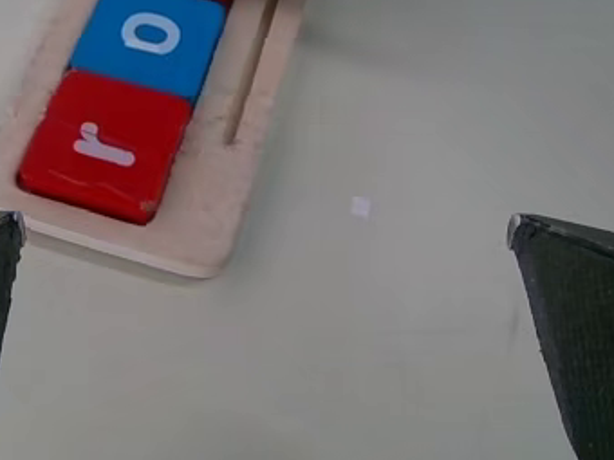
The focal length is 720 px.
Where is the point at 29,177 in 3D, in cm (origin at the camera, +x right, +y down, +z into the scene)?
(-6.0, -1.1, 14.7)

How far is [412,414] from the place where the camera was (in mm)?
154

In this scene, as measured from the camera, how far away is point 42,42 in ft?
0.548

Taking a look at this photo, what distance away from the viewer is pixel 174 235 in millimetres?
153

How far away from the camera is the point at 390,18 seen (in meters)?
0.197

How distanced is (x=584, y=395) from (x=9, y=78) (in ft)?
0.464

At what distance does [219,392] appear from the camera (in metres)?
0.147

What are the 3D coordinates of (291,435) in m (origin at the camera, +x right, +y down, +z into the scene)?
(-0.003, 0.041, 0.147)

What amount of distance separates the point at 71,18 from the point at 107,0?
0.011 m

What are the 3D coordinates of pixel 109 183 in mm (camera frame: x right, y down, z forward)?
(-43, -10, 149)

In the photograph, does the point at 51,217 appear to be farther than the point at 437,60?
No

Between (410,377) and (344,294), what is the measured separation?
0.87 inches

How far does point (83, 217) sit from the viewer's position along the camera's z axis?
0.151m

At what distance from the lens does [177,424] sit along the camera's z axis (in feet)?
0.466

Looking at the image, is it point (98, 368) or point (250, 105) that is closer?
point (98, 368)

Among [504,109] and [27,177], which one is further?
[504,109]

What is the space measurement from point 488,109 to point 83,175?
10.6 cm

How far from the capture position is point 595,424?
88mm

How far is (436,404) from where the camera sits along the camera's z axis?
15.6 cm

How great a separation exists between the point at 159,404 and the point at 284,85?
0.279 ft

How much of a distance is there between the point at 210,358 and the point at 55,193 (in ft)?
0.159
